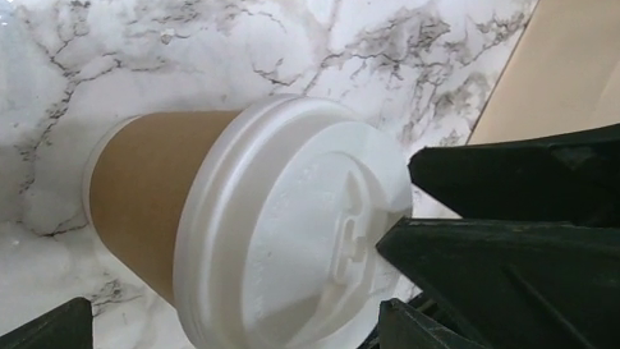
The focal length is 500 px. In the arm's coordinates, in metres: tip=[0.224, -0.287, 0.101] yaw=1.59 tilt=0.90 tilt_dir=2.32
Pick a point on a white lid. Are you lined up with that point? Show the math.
White lid: at (283, 280)
Going straight down, the gripper lands at: (235, 310)
Gap right in the image ~ 0.003 m
Gap up in the image ~ 0.014 m
Image right, in the arm's axes = (cos(yaw), sin(yaw)) = (cos(1.59), sin(1.59)) = (-0.019, 1.000)
Image up, in the arm's axes = (-sin(yaw), cos(yaw)) = (-1.000, -0.019)
Move = gap right * image right + gap up * image up = 0.003 * (-0.019, 1.000) + 0.014 * (-1.000, -0.019) = (-0.014, 0.003) m
New position = tip + move = (0.224, -0.287) + (-0.014, 0.003) = (0.210, -0.284) m
Length of the move = sqrt((-0.014)**2 + 0.003**2) = 0.014 m
Lined up (within 0.02 m)? 0.014 < 0.02, so yes
